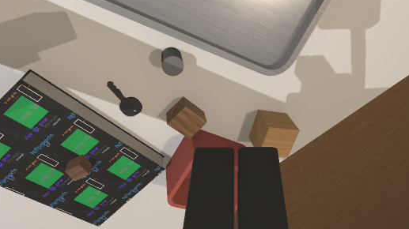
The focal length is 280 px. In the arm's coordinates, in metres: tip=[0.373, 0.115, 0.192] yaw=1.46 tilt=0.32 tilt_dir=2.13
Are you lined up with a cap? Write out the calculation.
Cap: pixel (171, 61)
Going straight down, the gripper lands at: (181, 17)
Error right in the image ≈ -0.015 m
Error up in the image ≈ -0.039 m
Image right, in the arm's axes = (cos(yaw), sin(yaw)) = (cos(1.46), sin(1.46)) = (0.111, 0.994)
Image up, in the arm's axes = (-sin(yaw), cos(yaw)) = (-0.994, 0.111)
Move = error right × image right + error up × image up = -0.015 × (0.111, 0.994) + (-0.039) × (-0.994, 0.111) = (0.037, -0.019) m
Goal = tip + move = (0.373, 0.115) + (0.037, -0.019) = (0.410, 0.096) m
Length of the move = √(0.037² + (-0.019)²) = 0.042 m
Lined up (within 0.02 m)? 0.042 ≥ 0.02, so no
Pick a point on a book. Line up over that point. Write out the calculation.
Book: pixel (57, 137)
Going straight down, the gripper lands at: (181, 17)
Error right in the image ≈ -0.143 m
Error up in the image ≈ -0.116 m
Image right, in the arm's axes = (cos(yaw), sin(yaw)) = (cos(1.46), sin(1.46)) = (0.111, 0.994)
Image up, in the arm's axes = (-sin(yaw), cos(yaw)) = (-0.994, 0.111)
Move = error right × image right + error up × image up = -0.143 × (0.111, 0.994) + (-0.116) × (-0.994, 0.111) = (0.099, -0.155) m
Goal = tip + move = (0.373, 0.115) + (0.099, -0.155) = (0.472, -0.040) m
Length of the move = √(0.099² + (-0.155)²) = 0.184 m
Lined up to begin with (within 0.02 m)? 0.184 ≥ 0.02, so no
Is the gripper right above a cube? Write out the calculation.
Cube: pixel (274, 132)
Going straight down, the gripper lands at: (181, 17)
Error right in the image ≈ 0.099 m
Error up in the image ≈ -0.138 m
Image right, in the arm's axes = (cos(yaw), sin(yaw)) = (cos(1.46), sin(1.46)) = (0.111, 0.994)
Image up, in the arm's axes = (-sin(yaw), cos(yaw)) = (-0.994, 0.111)
Move = error right × image right + error up × image up = 0.099 × (0.111, 0.994) + (-0.138) × (-0.994, 0.111) = (0.148, 0.083) m
Goal = tip + move = (0.373, 0.115) + (0.148, 0.083) = (0.521, 0.198) m
Length of the move = √(0.148² + 0.083²) = 0.170 m
Lined up (within 0.02 m)? 0.170 ≥ 0.02, so no
